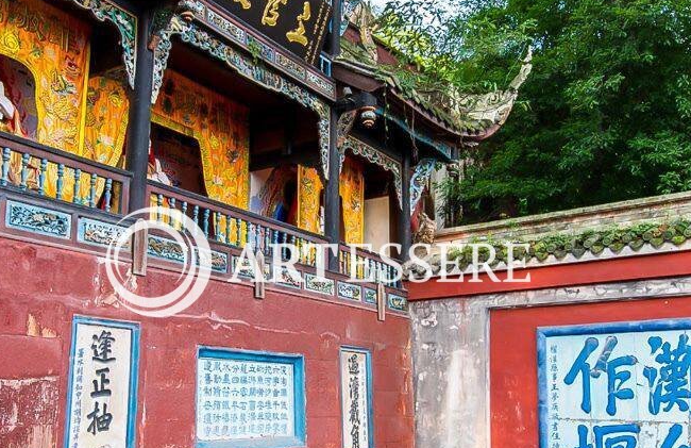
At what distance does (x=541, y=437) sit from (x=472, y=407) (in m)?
0.73

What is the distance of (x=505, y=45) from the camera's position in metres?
10.4

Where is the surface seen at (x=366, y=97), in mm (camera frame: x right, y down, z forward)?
(190, -1211, 7214)

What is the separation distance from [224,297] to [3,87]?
2.19 metres

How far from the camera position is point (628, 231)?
21.2 feet

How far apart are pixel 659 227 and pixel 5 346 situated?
5.16m

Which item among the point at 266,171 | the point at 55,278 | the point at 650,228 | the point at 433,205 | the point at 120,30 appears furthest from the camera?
the point at 433,205

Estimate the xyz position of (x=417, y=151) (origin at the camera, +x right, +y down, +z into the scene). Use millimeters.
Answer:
(804, -802, 8438)

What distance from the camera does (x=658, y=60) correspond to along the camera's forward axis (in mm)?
9600

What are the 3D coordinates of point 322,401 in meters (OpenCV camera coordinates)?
(-0.20, 1.53, 6.20)

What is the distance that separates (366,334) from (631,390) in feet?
7.79

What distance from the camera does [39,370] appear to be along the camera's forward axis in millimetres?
4037

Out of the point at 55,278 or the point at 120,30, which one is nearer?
the point at 55,278

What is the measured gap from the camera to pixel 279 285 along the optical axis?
599 centimetres

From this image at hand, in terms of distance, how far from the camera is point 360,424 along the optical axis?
21.9ft

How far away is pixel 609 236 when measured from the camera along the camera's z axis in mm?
6551

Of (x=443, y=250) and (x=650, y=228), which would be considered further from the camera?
(x=443, y=250)

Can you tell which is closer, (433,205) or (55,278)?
(55,278)

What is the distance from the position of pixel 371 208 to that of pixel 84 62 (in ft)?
14.5

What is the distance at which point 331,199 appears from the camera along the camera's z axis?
6892 mm

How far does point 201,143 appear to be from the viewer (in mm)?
7104

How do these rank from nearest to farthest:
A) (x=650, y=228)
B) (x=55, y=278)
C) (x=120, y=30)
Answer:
(x=55, y=278), (x=120, y=30), (x=650, y=228)

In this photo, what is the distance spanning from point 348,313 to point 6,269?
11.3 ft
